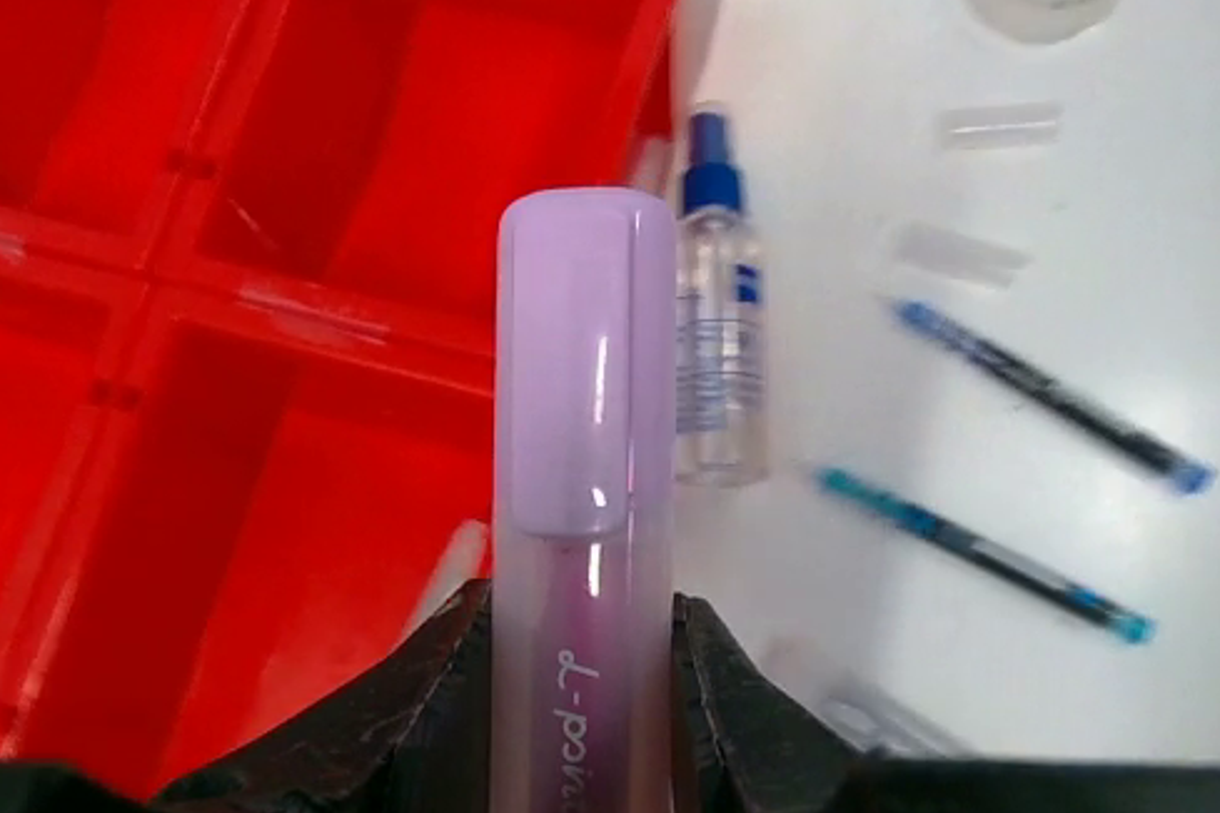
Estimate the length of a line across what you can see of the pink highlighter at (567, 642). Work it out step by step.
True size ≈ 2.2 cm
Edge pixels: (494, 642), (666, 644)
Size in pixels = √((666 - 494)² + (644 - 642)²) = 172 px
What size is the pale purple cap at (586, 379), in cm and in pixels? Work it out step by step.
True size ≈ 4.3 cm
Edge pixels: (586, 190), (586, 537)
Size in pixels = 537 - 190 = 347 px
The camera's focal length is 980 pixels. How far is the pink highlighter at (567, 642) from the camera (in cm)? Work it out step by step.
Distance from the camera = focal length · true size / size in pixels = 980 · 2.2 / 172 = 12.5 cm
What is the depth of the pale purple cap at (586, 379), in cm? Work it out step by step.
Distance from the camera = focal length · true size / size in pixels = 980 · 4.3 / 347 = 12.1 cm
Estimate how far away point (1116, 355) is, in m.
0.331
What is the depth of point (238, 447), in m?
0.316
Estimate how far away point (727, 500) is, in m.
0.329
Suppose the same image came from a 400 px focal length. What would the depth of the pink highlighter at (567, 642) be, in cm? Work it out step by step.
Distance from the camera = focal length · true size / size in pixels = 400 · 2.2 / 172 = 5.1 cm
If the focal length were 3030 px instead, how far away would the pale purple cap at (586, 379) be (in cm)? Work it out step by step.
Distance from the camera = focal length · true size / size in pixels = 3030 · 4.3 / 347 = 37.5 cm
